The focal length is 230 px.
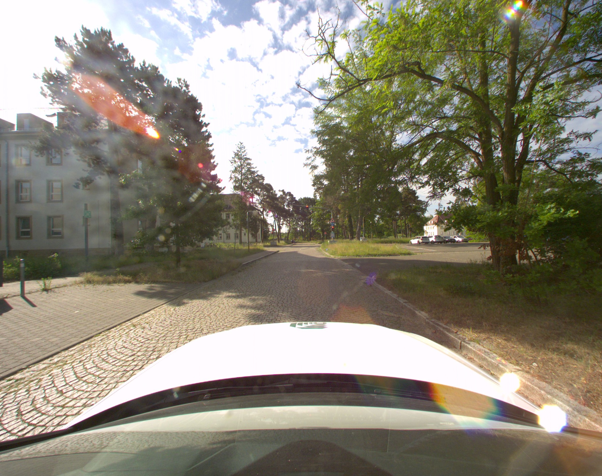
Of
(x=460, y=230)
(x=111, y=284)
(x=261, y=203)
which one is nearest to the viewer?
(x=460, y=230)

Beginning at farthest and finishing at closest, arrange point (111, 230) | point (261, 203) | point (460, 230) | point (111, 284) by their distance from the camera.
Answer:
point (261, 203), point (111, 230), point (111, 284), point (460, 230)

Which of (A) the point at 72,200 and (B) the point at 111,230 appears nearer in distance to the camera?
(B) the point at 111,230

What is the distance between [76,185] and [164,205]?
14.9m

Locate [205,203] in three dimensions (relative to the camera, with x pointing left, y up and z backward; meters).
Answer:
(5.37, 1.79, -12.13)

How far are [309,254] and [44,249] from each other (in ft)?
83.5

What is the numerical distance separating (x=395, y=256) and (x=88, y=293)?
16.8 metres

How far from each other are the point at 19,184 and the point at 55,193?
262 centimetres

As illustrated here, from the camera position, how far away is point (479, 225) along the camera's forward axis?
386cm

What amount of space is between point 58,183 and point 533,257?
117ft

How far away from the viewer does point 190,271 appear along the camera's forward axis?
9678mm

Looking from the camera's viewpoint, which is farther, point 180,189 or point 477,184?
point 180,189

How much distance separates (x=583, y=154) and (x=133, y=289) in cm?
1414

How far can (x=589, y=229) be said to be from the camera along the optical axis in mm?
5063

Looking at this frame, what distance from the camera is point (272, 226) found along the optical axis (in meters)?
59.7

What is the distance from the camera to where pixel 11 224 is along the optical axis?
21.7m

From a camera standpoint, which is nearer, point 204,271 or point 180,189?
point 204,271

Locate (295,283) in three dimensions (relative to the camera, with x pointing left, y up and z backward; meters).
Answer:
(0.33, -1.60, -7.82)

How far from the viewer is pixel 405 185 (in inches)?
329

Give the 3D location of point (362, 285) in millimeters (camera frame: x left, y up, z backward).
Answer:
(-1890, -1604, -7464)

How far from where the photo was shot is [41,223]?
71.1 ft

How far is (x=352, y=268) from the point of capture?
38.3 feet

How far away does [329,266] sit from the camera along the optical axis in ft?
40.8
